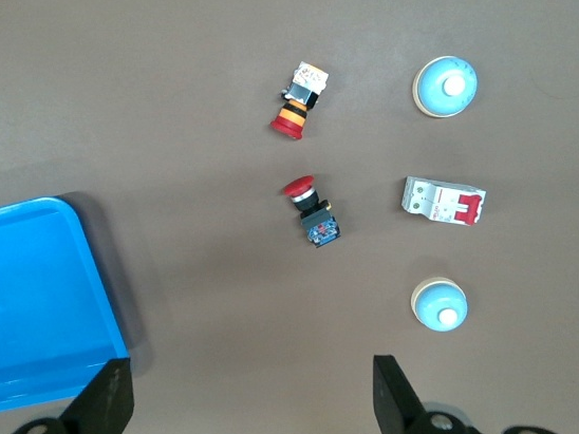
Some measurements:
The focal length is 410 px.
Point (298, 288) has a depth from the camera of 20.4in.
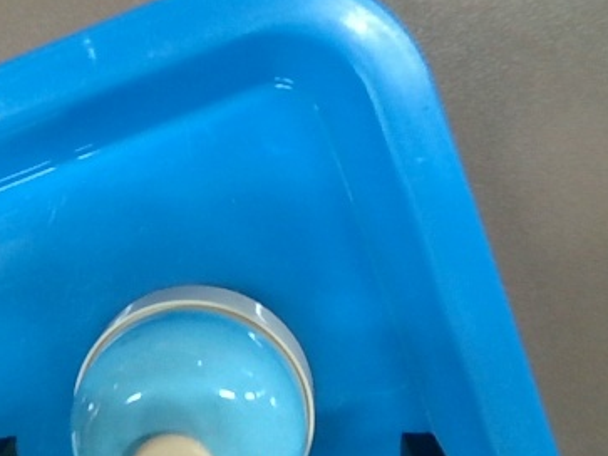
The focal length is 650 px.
Point (515, 146) has a depth from the camera of 6.9in.
